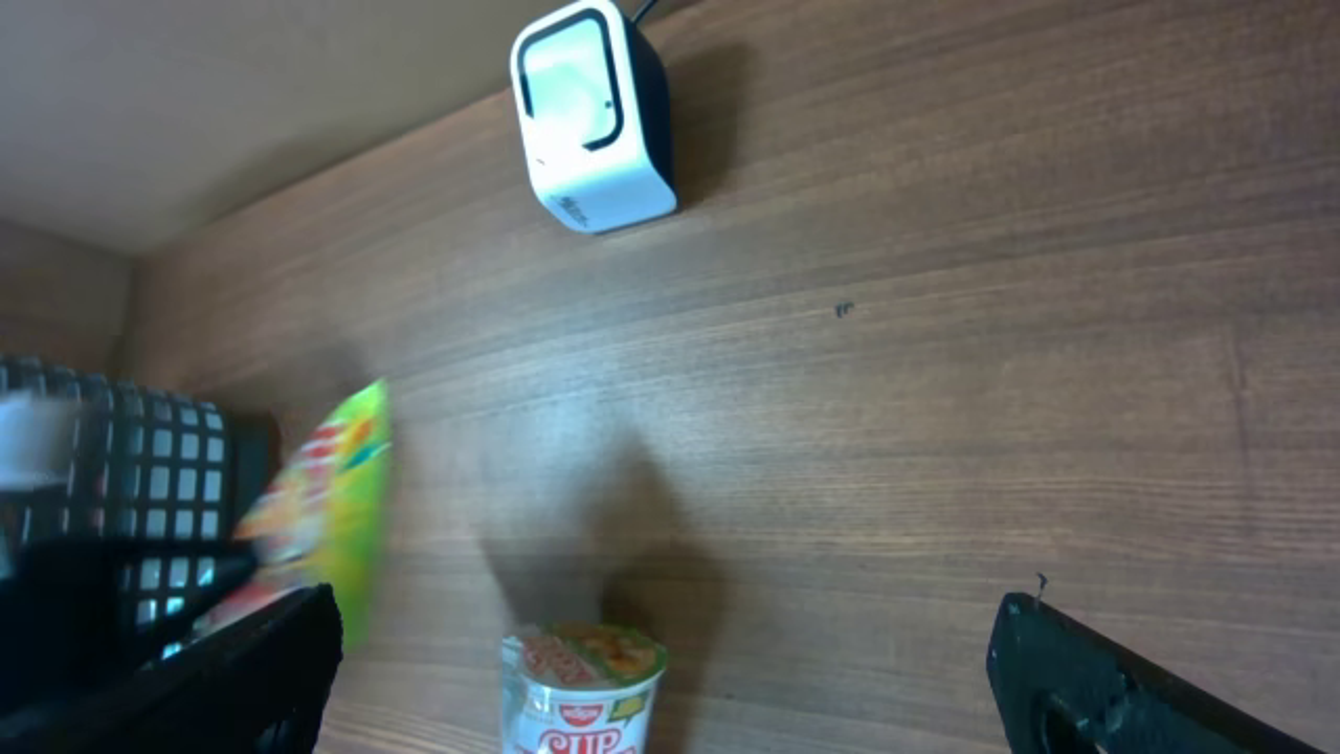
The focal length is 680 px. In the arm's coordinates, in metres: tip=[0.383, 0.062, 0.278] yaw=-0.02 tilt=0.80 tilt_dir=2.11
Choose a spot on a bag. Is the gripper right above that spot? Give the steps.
Bag: pixel (336, 503)
Going straight down, the gripper lands at: (937, 556)
Error right in the picture ≈ -0.267 m
Error up in the picture ≈ 0.024 m
Picture right, in the arm's axes = (cos(yaw), sin(yaw)) = (cos(-0.02), sin(-0.02)) = (1.000, -0.020)
Picture up, in the arm's axes = (-sin(yaw), cos(yaw)) = (0.020, 1.000)
Move = error right * picture right + error up * picture up = -0.267 * (1.000, -0.020) + 0.024 * (0.020, 1.000) = (-0.267, 0.029) m
Target = tip + move = (0.383, 0.062) + (-0.267, 0.029) = (0.116, 0.091) m
Length of the move = sqrt((-0.267)^2 + 0.029^2) = 0.269 m
Lined up (within 0.02 m)? 0.269 >= 0.02, so no
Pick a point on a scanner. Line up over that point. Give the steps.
Scanner: pixel (593, 116)
Going straight down, the gripper lands at: (937, 556)
Error right in the picture ≈ -0.171 m
Error up in the picture ≈ 0.262 m
Picture right, in the arm's axes = (cos(yaw), sin(yaw)) = (cos(-0.02), sin(-0.02)) = (1.000, -0.020)
Picture up, in the arm's axes = (-sin(yaw), cos(yaw)) = (0.020, 1.000)
Move = error right * picture right + error up * picture up = -0.171 * (1.000, -0.020) + 0.262 * (0.020, 1.000) = (-0.166, 0.265) m
Target = tip + move = (0.383, 0.062) + (-0.166, 0.265) = (0.217, 0.327) m
Length of the move = sqrt((-0.166)^2 + 0.265^2) = 0.313 m
Lined up to begin with (within 0.02 m)? 0.313 >= 0.02, so no
